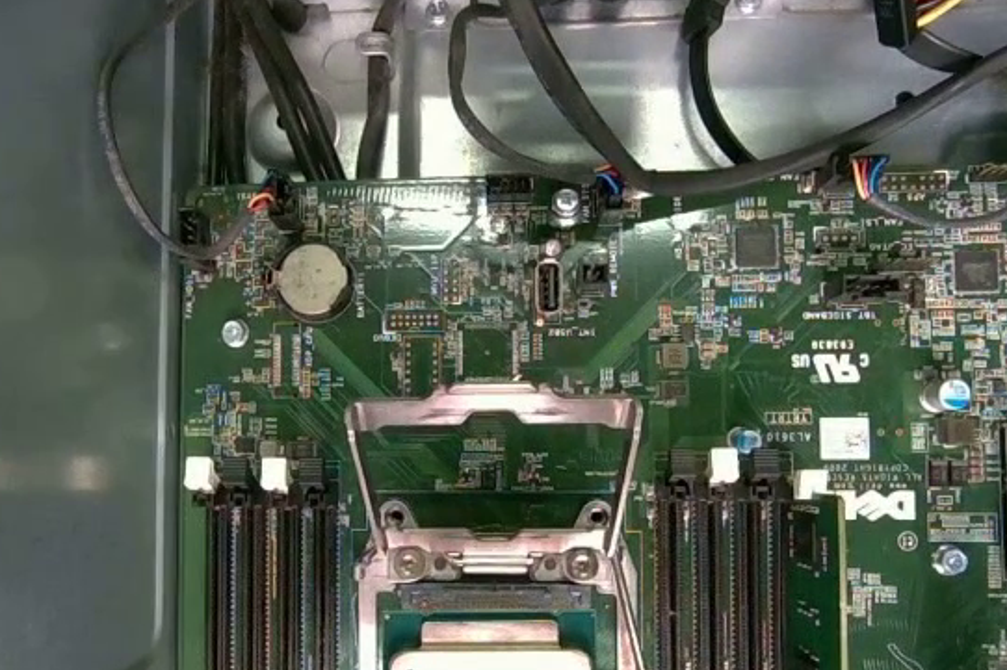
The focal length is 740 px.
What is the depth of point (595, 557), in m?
0.195
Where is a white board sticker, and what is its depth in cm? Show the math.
Position in the image: (838, 433)
Edges: (818, 438), (868, 438)
Size in pixels = 868 - 818 = 50 px
Real size ~ 1.3 cm
Distance = focal length * real size / size in pixels = 740 * 1.3 / 50 = 19.2 cm
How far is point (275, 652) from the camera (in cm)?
20.5
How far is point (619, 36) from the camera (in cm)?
22.1
